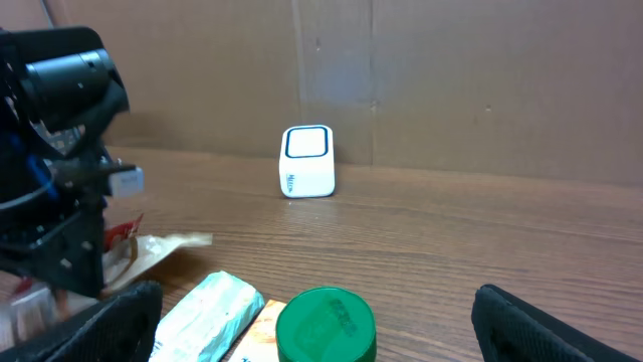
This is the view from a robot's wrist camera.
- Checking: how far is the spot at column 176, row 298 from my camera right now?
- Estimated at 0.356 meters.
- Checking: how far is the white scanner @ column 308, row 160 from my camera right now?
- Estimated at 0.528 meters.
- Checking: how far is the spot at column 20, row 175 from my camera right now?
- Estimated at 0.234 meters.
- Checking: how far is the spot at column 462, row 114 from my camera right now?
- Estimated at 0.550 meters.
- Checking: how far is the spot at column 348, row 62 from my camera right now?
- Estimated at 0.586 meters.
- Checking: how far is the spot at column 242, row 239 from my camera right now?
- Estimated at 0.448 meters.
